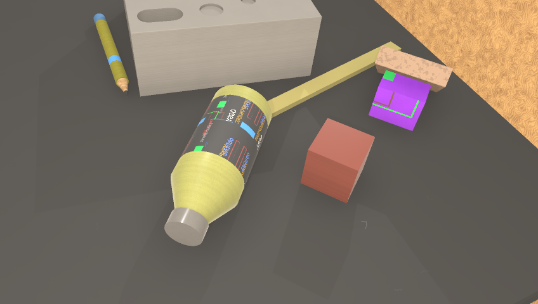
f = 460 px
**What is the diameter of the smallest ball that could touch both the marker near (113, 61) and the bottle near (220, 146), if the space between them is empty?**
Roughly 0.095 m.

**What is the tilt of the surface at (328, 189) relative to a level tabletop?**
Roughly 90 degrees.

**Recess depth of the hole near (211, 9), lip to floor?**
Roughly 0.003 m.

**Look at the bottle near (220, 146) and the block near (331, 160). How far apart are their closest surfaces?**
Roughly 0.042 m.

